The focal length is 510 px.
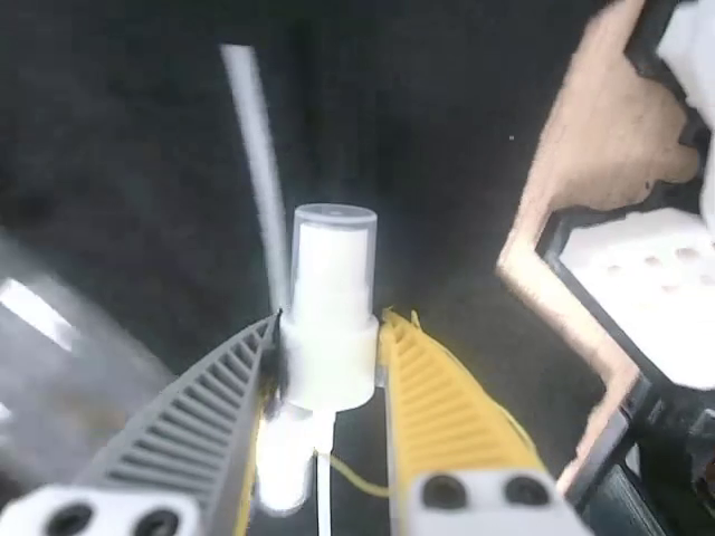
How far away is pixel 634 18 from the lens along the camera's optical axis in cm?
12.6

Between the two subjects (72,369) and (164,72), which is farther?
(72,369)

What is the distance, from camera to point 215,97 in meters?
0.134

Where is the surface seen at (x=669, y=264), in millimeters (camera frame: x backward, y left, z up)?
(-129, -82, -1)

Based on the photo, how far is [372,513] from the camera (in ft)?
0.623

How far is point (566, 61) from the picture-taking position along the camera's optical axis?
0.425 feet

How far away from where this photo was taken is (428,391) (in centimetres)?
10.5

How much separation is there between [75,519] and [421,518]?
0.048 meters

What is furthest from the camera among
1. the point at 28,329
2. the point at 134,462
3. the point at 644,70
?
the point at 28,329

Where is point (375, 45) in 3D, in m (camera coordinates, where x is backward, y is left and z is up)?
(-0.129, -0.008, 0.054)

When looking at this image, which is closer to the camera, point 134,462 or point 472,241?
point 134,462

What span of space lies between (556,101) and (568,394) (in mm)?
94

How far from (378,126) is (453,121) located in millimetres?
20

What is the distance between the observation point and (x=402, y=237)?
0.484 feet

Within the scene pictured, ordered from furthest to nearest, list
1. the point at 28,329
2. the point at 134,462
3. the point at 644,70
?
the point at 28,329 > the point at 644,70 > the point at 134,462

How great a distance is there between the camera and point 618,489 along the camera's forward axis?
0.179 m

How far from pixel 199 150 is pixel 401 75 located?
0.188 feet

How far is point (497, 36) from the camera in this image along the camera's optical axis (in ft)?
0.419

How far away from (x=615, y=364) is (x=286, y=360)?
0.109 meters

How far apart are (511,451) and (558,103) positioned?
0.297 ft

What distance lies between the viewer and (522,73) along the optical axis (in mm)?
131

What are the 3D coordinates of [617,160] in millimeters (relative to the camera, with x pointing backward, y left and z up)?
(-139, -74, 27)

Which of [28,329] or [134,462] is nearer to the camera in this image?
[134,462]
